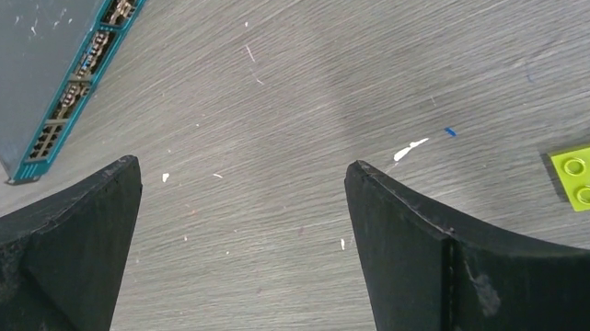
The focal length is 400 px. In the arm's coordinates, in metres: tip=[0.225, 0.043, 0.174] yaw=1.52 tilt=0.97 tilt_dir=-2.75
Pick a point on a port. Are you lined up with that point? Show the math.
Port: at (121, 9)
Going straight down, the gripper lands at: (367, 134)
Gap right in the picture ≈ -0.233 m
Gap up in the picture ≈ 0.115 m
Picture right, in the arm's axes = (cos(yaw), sin(yaw)) = (cos(1.52), sin(1.52)) = (0.051, 0.999)
Picture up, in the arm's axes = (-sin(yaw), cos(yaw)) = (-0.999, 0.051)
Move = gap right · picture right + gap up · picture up = -0.233 · (0.051, 0.999) + 0.115 · (-0.999, 0.051) = (-0.127, -0.227) m
New position = tip + move = (0.225, 0.043) + (-0.127, -0.227) = (0.098, -0.184) m
Length of the move = √((-0.127)² + (-0.227)²) = 0.260 m
Lined up (within 0.02 m)? 0.260 ≥ 0.02, so no
